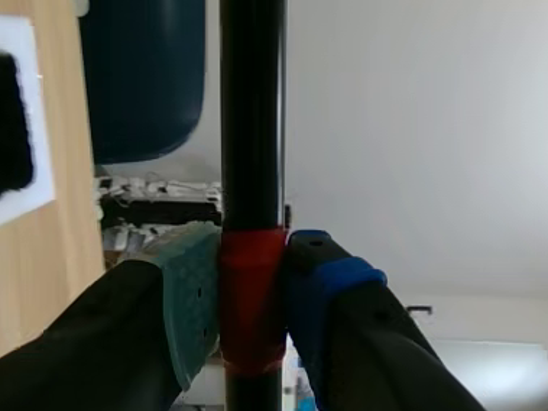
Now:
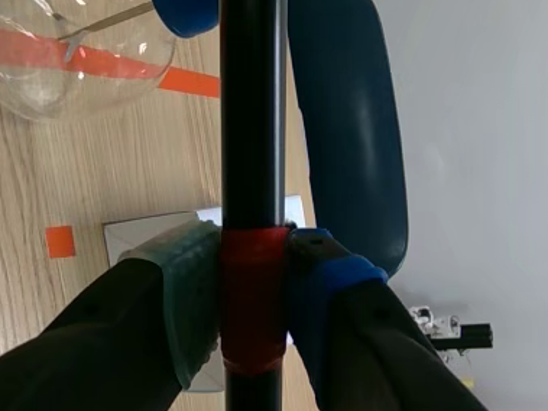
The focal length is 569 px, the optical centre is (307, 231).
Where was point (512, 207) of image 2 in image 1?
[325, 90]
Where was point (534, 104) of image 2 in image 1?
out of view
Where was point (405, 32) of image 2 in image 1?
out of view
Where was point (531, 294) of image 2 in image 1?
[332, 180]
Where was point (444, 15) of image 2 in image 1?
out of view
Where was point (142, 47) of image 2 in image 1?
out of view
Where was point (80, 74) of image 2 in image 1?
out of view
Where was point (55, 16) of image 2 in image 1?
out of view
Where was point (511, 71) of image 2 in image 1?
out of view
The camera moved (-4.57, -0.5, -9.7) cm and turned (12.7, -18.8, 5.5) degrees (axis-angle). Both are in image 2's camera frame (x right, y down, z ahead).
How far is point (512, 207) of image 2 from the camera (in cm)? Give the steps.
In image 1: (325, 90)
Lens distortion: small
Corrected for the turn = (325, 90) rotated by (-12.7, 18.8, -5.5) degrees = (509, 205)
Shift in x = 509 − 512 = -3 px, too small to triangulate
Depth ≈ 167.5 cm
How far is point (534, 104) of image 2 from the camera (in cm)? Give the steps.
In image 1: out of view, so can't triangulate
Depth ≈ 143.9 cm
